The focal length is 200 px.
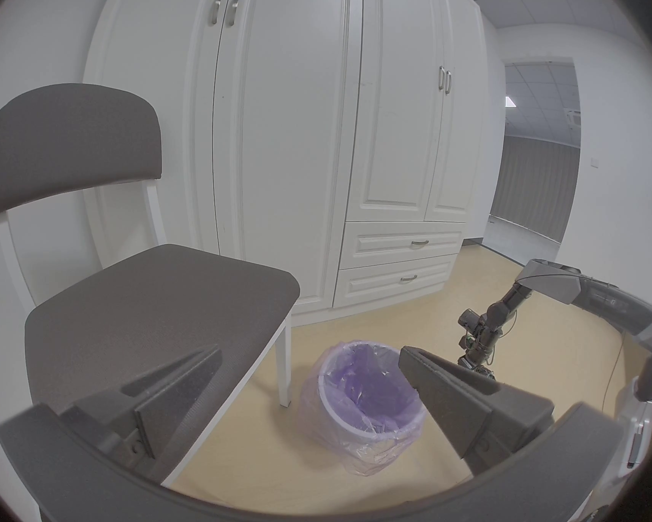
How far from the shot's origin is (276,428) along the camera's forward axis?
0.42 m

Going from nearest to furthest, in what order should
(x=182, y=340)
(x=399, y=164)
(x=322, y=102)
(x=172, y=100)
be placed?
(x=182, y=340) < (x=172, y=100) < (x=322, y=102) < (x=399, y=164)

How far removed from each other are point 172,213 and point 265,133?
0.32 metres

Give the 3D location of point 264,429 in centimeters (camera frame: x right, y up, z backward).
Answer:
(-15.4, -45.1, -41.4)

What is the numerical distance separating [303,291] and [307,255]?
0.15 metres

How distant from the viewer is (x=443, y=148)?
671mm

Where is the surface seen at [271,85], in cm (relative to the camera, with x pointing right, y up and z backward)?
(-13.0, 44.1, -37.6)

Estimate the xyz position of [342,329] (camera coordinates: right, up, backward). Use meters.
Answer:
(0.069, -0.285, -0.806)

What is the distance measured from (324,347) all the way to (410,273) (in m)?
0.53

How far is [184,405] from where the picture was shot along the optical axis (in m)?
0.06

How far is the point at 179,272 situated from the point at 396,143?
712 millimetres

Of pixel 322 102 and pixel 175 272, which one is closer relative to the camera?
pixel 175 272

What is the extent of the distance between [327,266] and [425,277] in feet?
1.98

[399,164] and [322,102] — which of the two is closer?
[322,102]

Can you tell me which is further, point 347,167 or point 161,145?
point 347,167

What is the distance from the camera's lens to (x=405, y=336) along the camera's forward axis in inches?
31.35

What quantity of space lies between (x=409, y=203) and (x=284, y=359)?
68.5 cm

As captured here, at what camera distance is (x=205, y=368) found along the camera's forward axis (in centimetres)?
7.3

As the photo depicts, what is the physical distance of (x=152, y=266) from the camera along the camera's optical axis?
280 millimetres

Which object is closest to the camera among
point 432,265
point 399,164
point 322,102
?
point 322,102

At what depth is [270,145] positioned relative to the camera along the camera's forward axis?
448 mm

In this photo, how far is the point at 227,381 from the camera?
0.15 metres

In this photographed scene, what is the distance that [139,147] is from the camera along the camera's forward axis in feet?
0.85
